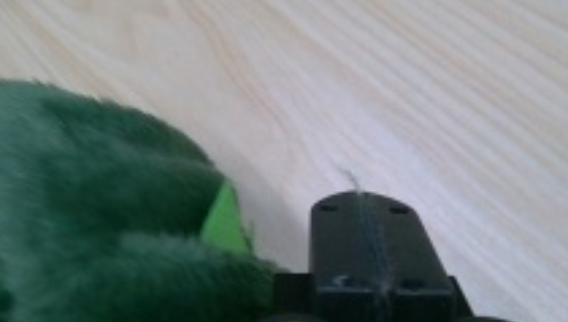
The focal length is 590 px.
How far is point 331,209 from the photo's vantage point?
0.10 meters

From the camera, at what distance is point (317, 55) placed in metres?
0.21

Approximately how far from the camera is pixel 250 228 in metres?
0.17

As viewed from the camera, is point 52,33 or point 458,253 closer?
point 458,253

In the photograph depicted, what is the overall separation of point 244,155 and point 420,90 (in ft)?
0.20

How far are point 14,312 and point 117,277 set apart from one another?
0.058 ft

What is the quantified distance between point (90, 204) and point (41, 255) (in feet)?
0.04

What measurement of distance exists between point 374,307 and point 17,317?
0.185 ft

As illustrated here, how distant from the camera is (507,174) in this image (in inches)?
6.64

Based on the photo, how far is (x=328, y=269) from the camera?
3.14 inches

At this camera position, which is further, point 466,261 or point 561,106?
point 561,106

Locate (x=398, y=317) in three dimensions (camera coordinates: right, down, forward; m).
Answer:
(0.015, 0.020, 0.073)

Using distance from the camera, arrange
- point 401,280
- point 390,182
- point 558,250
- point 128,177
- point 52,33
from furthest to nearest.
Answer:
point 52,33, point 390,182, point 558,250, point 128,177, point 401,280

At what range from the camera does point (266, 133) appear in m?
0.19

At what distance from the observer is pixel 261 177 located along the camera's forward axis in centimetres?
18.3

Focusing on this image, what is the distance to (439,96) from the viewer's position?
190mm

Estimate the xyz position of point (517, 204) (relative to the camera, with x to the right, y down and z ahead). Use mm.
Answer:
(66, 12, 163)

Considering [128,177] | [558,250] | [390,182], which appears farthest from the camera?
[390,182]

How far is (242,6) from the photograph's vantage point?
23.1 cm

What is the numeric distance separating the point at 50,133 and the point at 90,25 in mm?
145

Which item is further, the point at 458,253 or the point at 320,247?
the point at 458,253

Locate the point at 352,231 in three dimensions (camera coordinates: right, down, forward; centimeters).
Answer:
(1.1, 1.1, 9.1)

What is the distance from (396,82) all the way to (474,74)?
0.03 metres
